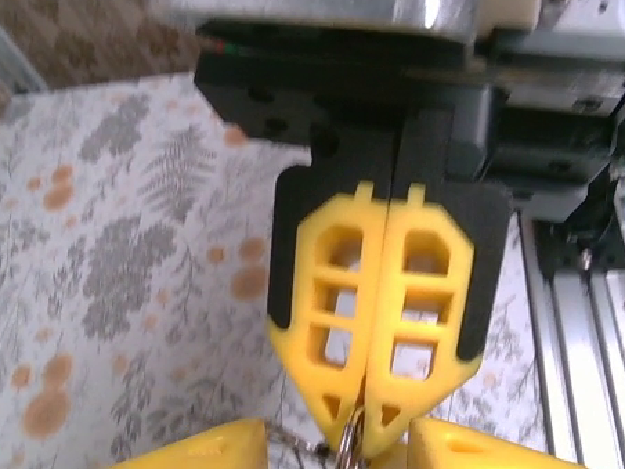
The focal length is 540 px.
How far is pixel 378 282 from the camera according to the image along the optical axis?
0.398 feet

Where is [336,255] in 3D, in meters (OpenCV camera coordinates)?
(0.006, 0.005, 0.132)

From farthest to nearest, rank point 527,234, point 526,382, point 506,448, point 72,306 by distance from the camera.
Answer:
1. point 72,306
2. point 527,234
3. point 526,382
4. point 506,448

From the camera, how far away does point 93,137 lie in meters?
0.73

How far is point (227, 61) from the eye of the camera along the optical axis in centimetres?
12.7

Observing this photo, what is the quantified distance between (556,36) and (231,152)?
55.3cm

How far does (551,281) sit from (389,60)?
1.300 feet

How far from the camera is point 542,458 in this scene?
7.2cm

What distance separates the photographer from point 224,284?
0.54 meters

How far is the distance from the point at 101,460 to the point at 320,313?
415mm

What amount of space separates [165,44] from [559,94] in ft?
2.56

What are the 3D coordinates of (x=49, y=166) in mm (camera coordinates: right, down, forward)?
(-346, -89, 716)

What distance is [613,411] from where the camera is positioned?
1.264ft

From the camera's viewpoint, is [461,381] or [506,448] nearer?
[506,448]

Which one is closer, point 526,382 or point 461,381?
point 461,381

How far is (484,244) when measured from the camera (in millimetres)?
115

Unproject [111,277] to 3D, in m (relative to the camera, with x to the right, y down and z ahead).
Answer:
(-0.214, 0.046, 0.576)

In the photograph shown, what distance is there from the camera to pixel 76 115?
772 millimetres

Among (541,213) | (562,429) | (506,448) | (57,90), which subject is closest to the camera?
(506,448)

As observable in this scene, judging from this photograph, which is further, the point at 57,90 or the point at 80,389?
the point at 57,90

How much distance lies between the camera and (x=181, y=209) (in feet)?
2.00

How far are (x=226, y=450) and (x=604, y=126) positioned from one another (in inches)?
4.65
